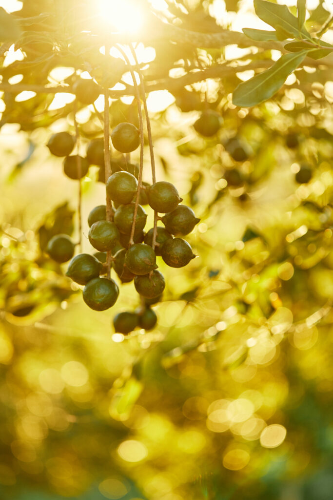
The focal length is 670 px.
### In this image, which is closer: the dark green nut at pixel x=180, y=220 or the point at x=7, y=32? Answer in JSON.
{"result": "point at x=7, y=32"}

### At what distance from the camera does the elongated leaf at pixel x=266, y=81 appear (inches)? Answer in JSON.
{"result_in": 23.1}

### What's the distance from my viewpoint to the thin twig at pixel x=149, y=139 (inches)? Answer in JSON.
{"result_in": 23.0}

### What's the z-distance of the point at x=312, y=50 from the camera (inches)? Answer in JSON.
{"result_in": 23.2}

